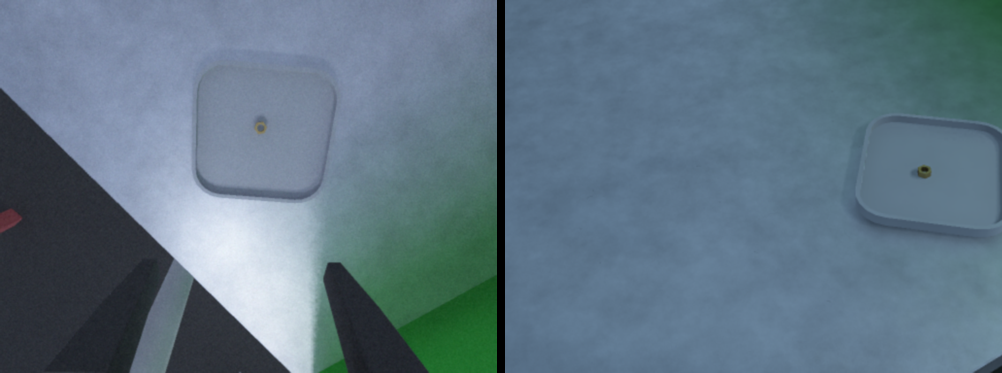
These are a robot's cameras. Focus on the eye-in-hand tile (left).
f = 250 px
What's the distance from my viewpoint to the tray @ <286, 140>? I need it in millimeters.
375 millimeters.
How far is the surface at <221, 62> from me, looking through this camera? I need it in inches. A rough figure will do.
13 inches.
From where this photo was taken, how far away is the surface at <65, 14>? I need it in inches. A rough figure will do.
13 inches.
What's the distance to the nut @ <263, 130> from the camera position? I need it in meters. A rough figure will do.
0.36 meters.
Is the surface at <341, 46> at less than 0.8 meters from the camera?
Yes.
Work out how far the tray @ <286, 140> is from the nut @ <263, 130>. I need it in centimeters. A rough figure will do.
4 centimeters.
